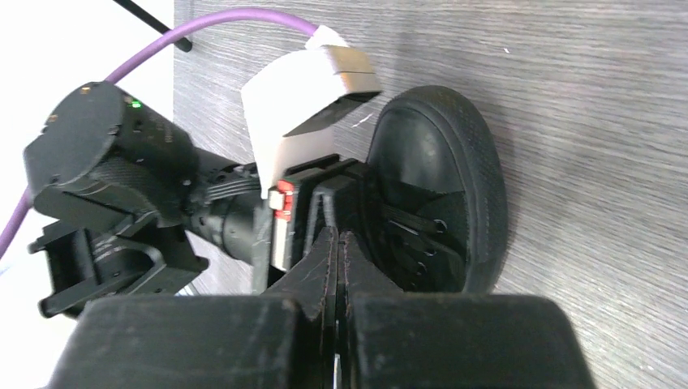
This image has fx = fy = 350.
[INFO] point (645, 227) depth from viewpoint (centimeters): 15
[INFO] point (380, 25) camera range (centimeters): 25
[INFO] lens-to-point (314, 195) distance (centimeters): 17
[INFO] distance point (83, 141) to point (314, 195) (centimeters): 11
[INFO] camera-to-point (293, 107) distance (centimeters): 16
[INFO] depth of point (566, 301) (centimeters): 18
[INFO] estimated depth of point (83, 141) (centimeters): 16
